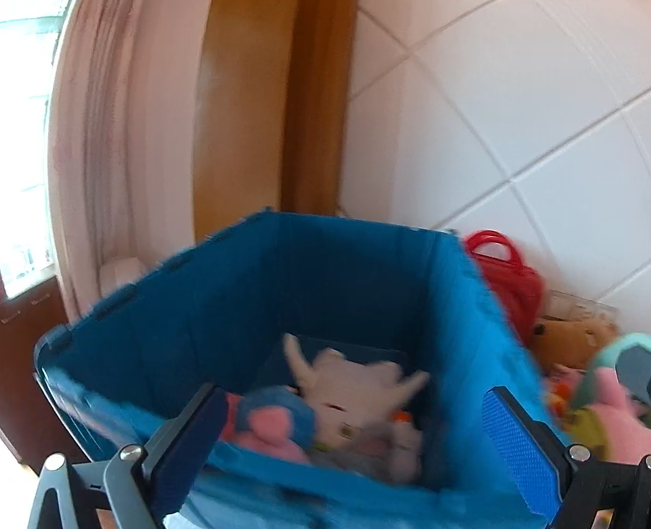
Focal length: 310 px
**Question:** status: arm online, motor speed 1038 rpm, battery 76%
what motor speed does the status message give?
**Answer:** 1038 rpm

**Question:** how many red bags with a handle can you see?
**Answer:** just one

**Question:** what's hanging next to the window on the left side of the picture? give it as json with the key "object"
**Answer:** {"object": "curtain"}

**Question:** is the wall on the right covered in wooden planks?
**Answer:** no, it's covered in white tiles.

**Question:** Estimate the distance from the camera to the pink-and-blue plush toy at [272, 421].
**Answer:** roughly 11.3 inches

